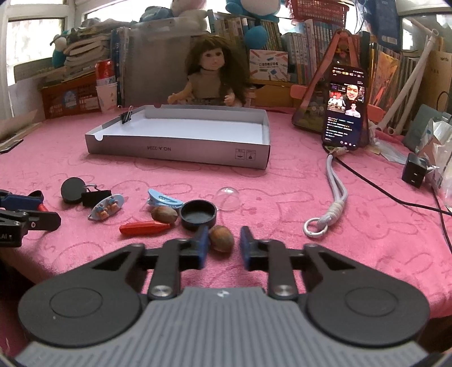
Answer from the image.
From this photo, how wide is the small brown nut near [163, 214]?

That'd be about 1.5 cm.

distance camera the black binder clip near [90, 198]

It's about 19.5 cm away.

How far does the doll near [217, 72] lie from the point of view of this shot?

That's 51.5 cm.

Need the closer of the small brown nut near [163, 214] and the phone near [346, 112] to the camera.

The small brown nut is in front.

